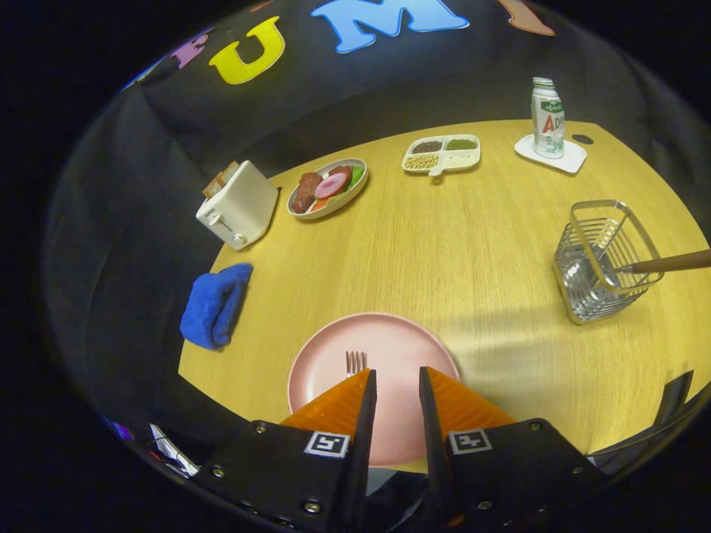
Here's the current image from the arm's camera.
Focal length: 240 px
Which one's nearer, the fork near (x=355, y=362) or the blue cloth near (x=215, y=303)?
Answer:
The fork
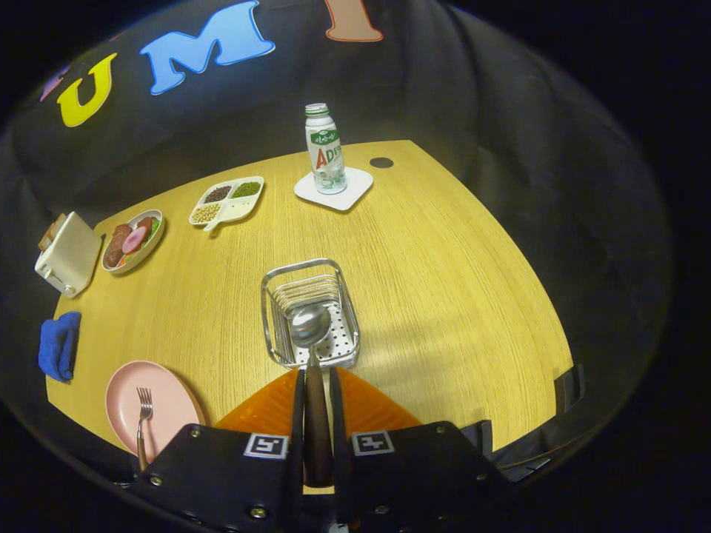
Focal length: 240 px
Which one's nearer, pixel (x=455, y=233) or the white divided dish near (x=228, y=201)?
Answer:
Pixel (x=455, y=233)
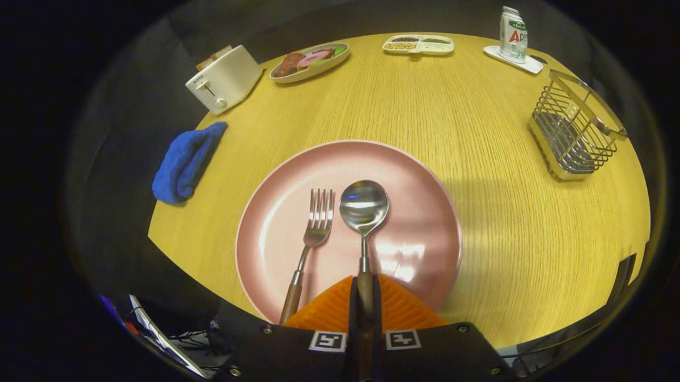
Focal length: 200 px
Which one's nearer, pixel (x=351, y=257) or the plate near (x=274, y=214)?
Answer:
Pixel (x=351, y=257)
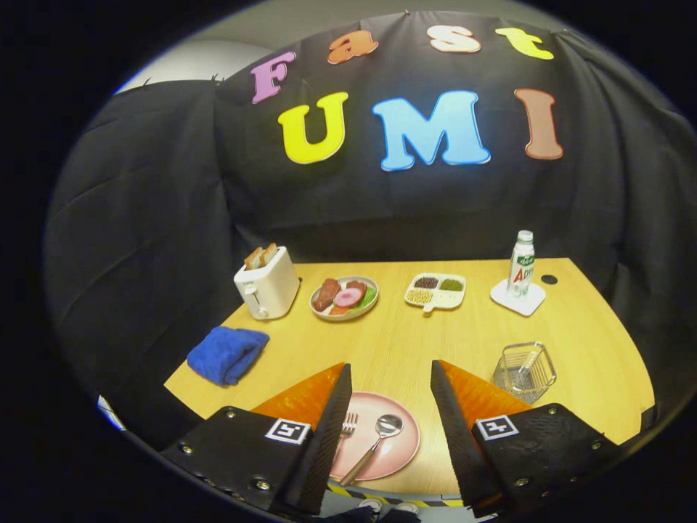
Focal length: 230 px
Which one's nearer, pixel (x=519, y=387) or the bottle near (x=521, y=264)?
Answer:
Pixel (x=519, y=387)
